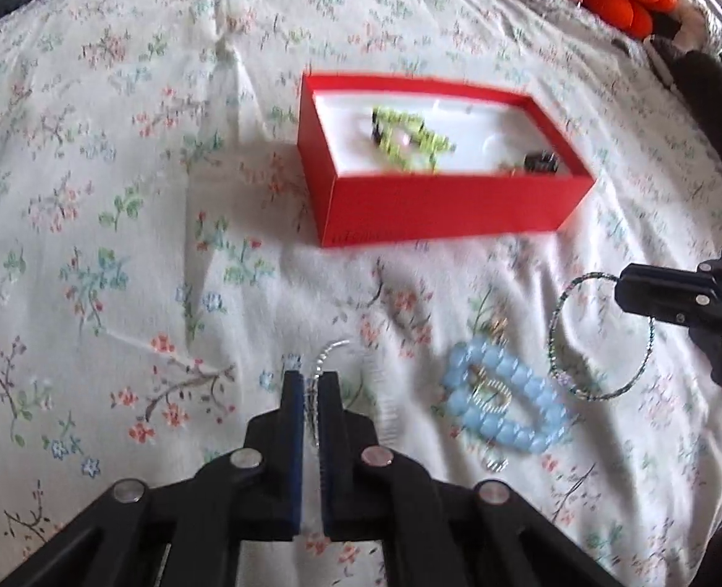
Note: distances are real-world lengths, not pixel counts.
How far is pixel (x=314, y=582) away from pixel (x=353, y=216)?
roughly 0.17m
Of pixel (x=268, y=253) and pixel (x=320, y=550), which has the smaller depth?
pixel (x=320, y=550)
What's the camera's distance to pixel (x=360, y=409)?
roughly 0.17m
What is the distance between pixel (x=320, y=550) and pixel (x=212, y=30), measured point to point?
roughly 0.40m
